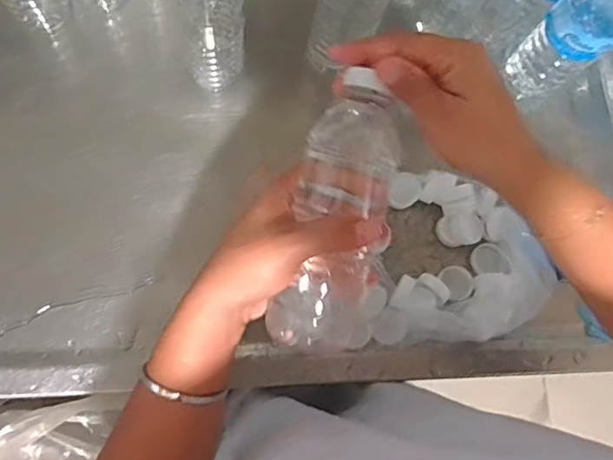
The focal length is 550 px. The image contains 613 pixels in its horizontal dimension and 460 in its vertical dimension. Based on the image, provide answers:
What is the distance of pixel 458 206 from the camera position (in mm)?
538

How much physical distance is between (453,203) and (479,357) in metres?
0.14

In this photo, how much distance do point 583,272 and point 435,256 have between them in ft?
0.64

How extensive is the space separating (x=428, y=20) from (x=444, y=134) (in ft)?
1.08

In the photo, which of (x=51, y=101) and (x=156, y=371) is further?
(x=51, y=101)

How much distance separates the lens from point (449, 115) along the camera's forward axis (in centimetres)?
32.9

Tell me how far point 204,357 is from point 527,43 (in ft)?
1.47

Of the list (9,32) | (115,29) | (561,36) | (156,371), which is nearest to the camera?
(156,371)

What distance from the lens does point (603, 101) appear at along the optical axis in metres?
0.59

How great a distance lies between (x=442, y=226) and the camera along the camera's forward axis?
545 mm

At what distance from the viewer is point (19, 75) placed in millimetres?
557

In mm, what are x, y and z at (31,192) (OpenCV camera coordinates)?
(-285, -39, 547)

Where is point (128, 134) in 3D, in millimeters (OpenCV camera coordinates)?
(-201, -108, 605)

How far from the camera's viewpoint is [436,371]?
1.672 feet

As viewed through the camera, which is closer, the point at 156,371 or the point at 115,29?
the point at 156,371

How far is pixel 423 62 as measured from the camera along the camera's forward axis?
0.33 metres

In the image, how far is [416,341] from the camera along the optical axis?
0.52 meters

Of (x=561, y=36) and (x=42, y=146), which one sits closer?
(x=561, y=36)

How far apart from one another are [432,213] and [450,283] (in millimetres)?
69

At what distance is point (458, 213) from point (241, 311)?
275 millimetres

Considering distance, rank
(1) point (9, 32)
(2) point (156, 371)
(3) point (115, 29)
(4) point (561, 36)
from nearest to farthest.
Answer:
(2) point (156, 371) → (4) point (561, 36) → (1) point (9, 32) → (3) point (115, 29)

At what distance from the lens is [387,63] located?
316 millimetres

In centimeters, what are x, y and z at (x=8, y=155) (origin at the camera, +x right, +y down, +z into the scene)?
(-30.9, -7.7, 54.4)
